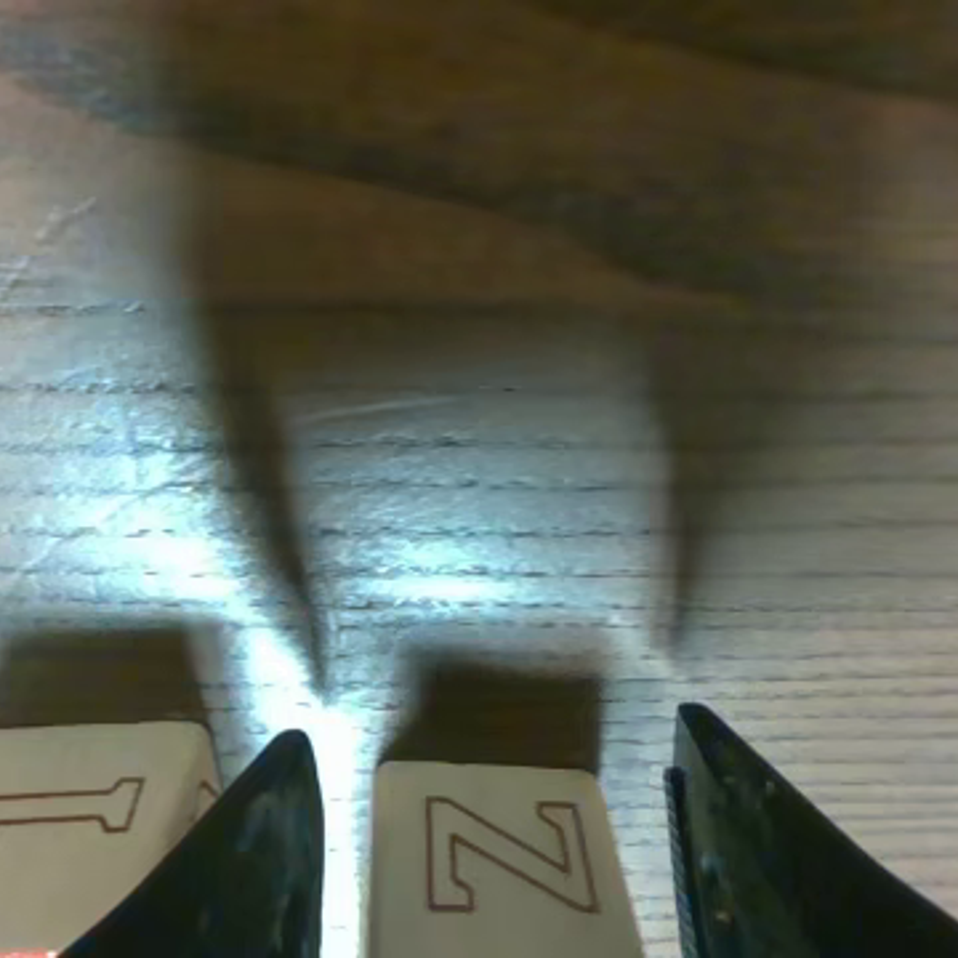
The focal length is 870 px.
> What left/right and up/down correction puts the block at [498, 882] dead ahead of the jaws, in millimeters? A rough figure will do. Return JSON. Positive means right and up.
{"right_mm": 3, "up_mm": -10}
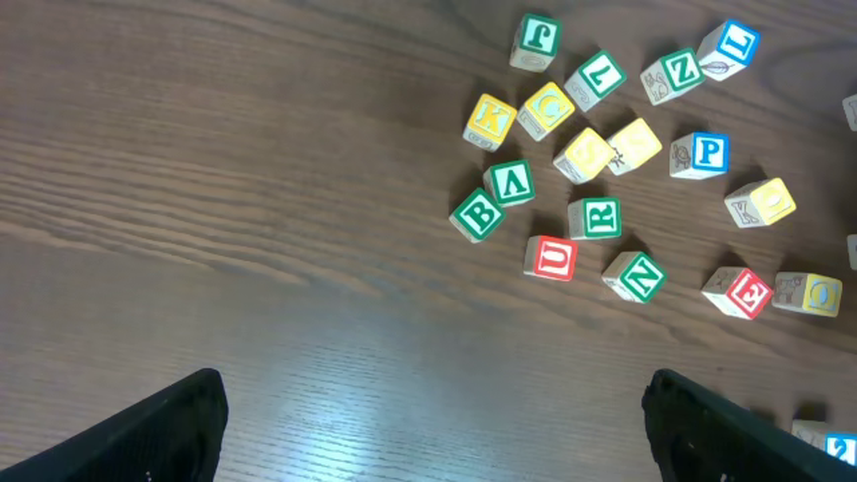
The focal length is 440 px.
> What left/right and up/down correction puts the cube at [730, 44] dead ahead of the jaws, in millimeters? A rough figure will do. Return JSON. Positive means right and up.
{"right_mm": 240, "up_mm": 62}
